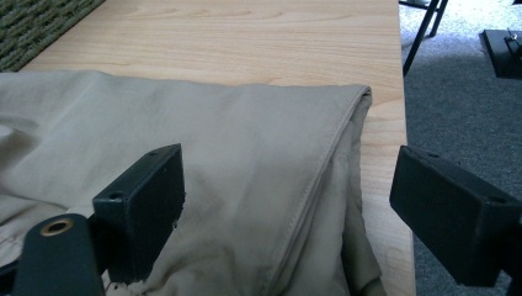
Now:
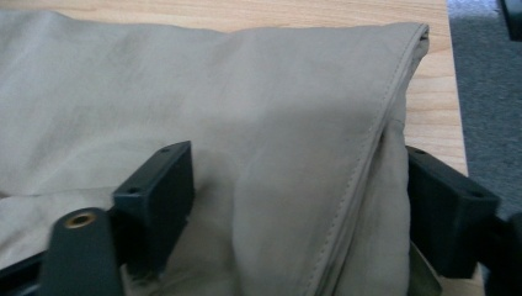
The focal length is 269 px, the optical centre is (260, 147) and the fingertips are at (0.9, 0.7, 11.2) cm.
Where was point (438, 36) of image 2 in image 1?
[394, 88]
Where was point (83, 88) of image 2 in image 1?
[123, 129]
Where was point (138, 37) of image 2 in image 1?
[164, 90]
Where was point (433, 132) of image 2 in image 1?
[386, 162]
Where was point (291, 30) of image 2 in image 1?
[275, 87]
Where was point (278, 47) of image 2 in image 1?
[267, 99]
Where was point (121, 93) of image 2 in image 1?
[151, 133]
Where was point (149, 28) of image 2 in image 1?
[172, 83]
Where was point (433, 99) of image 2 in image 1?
[388, 137]
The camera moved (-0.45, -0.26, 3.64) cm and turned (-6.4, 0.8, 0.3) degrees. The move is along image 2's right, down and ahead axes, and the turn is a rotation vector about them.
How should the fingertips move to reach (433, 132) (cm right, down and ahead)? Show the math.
In image 1: (386, 162)
Lens distortion: small
Without the rotation = (386, 162) rotated by (6.4, -0.8, -0.3) degrees = (381, 131)
Parallax in x = 381 - 433 = -52 px
Pixels from centre = 381 - 260 = 121 px
Depth = (focal length · move right - pixels from centre · move ahead) / parallax = (269 · (-0.45) - 121 · 3.64) / (-52) = (-121.05 - 440.44) / (-52) = -561.49 / (-52) = 10.8 cm
Right of the camera = (x - centre x) · depth / focal length = (433 - 260) · 10.8 / 269 = 6.9 cm
Down from the camera = (y - centre y) · depth / focal length = (132 - 147) · 10.8 / 269 = -0.6 cm
Offset = (right, down, depth) - fingertips = (6.9, -0.6, 10.8) - (0.9, 0.7, 11.2) = (6.0, -1.3, -0.4) cm
If I closed now, would that point be between the fingertips? no
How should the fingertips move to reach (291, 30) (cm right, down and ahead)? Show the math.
In image 1: (275, 87)
Lens distortion: small
Without the rotation = (275, 87) rotated by (6.4, -0.8, -0.3) degrees = (271, 54)
Parallax in y = 54 - 30 = 24 px
Pixels from centre = 54 - 147 = -93 px
Depth = (focal length · move down - pixels from centre · move ahead) / parallax = (269 · (-0.26) - (-93) · 3.64) / 24 = (-69.94 - (-338.52)) / 24 = 268.58 / 24 = 11.2 cm
Right of the camera = (x - centre x) · depth / focal length = (291 - 260) · 11.2 / 269 = 1.3 cm
Down from the camera = (y - centre y) · depth / focal length = (30 - 147) · 11.2 / 269 = -4.9 cm
Offset = (right, down, depth) - fingertips = (1.3, -4.9, 11.2) - (0.9, 0.7, 11.2) = (0.4, -5.6, 0.0) cm
If I closed now, would that point be between the fingertips? no
